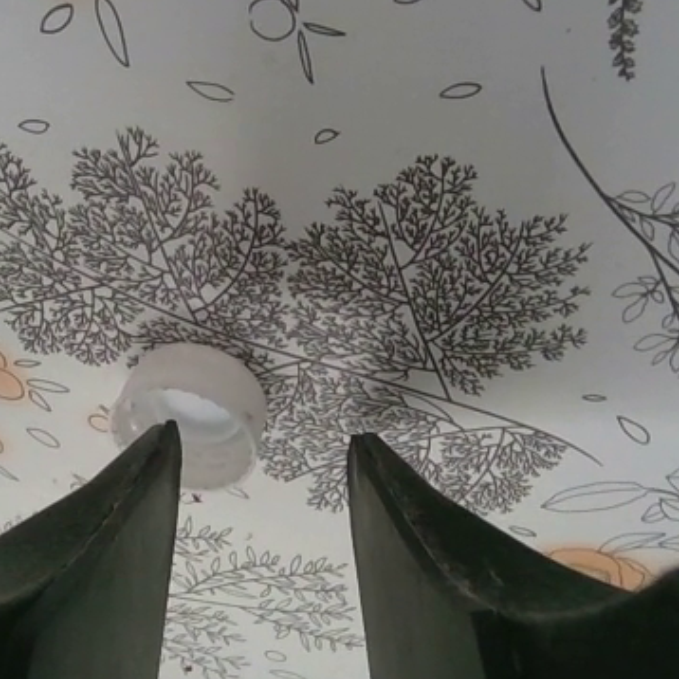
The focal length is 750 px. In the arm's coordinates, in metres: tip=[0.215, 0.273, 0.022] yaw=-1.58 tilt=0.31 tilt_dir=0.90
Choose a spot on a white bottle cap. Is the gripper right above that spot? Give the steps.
White bottle cap: at (190, 418)
Spot straight below the gripper: (271, 418)
Error right in the picture: about -0.018 m
Error up in the picture: about -0.004 m
Picture right, in the arm's axes = (cos(yaw), sin(yaw)) = (cos(-1.58), sin(-1.58)) = (-0.009, -1.000)
Picture up, in the arm's axes = (-sin(yaw), cos(yaw)) = (1.000, -0.009)
Move = error right * picture right + error up * picture up = -0.018 * (-0.009, -1.000) + (-0.004) * (1.000, -0.009) = (-0.004, 0.018) m
Goal = tip + move = (0.215, 0.273) + (-0.004, 0.018) = (0.211, 0.291) m
Length of the move = sqrt((-0.004)^2 + 0.018^2) = 0.018 m
Lined up (within 0.02 m)? 0.018 < 0.02, so yes
